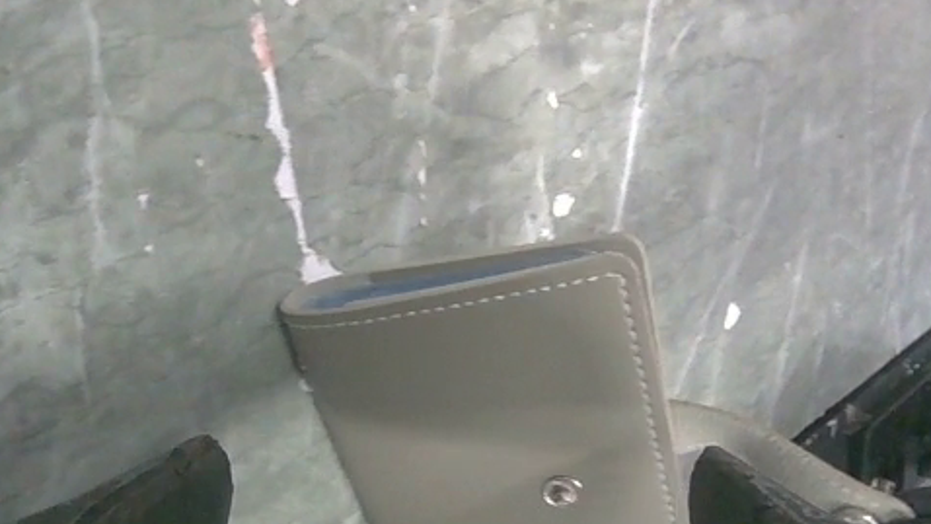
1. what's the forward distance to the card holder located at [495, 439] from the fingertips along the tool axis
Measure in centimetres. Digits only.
2.1
